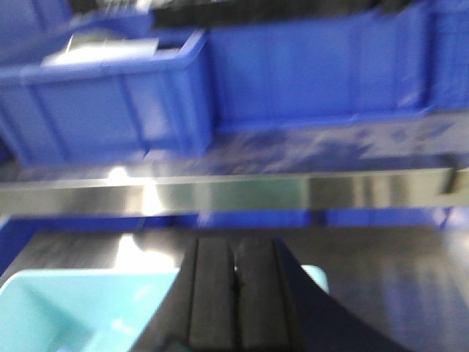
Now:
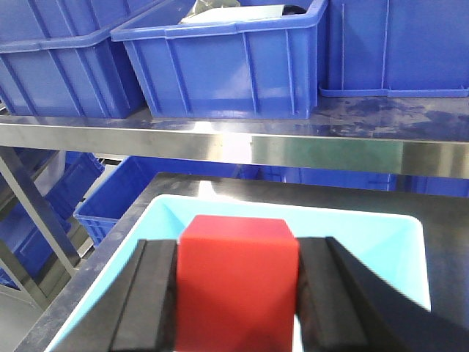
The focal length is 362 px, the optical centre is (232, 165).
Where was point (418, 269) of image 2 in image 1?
hidden
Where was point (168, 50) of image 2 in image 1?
[29, 95]
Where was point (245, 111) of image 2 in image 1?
[132, 154]
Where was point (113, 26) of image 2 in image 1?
out of view
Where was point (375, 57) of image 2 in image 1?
[263, 90]
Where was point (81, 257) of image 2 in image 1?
out of view
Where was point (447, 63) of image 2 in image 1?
[330, 93]
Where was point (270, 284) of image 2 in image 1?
out of view
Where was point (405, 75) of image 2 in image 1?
[294, 106]
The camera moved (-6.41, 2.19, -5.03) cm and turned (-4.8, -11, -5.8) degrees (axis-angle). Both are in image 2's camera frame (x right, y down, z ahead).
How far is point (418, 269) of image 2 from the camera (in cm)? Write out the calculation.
Same point in image 1: hidden, so can't triangulate
Depth by eye ≈ 33.1 cm
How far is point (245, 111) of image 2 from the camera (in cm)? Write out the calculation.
Same point in image 1: (132, 154)
Lens distortion: small
Without the rotation = (132, 154) rotated by (4.8, 11, 5.8) degrees = (206, 118)
Disparity in x = 206 − 245 = -39 px
Pixels from centre = 206 − 232 = -26 px
Depth = (focal length × move right − pixels from centre × move ahead) ÷ disparity = (362 × (-6.41) − (-26) × (-5.03)) ÷ (-39) = (-2320.42 − 130.78) ÷ (-39) = -2451.2 ÷ (-39) = 62.9 cm
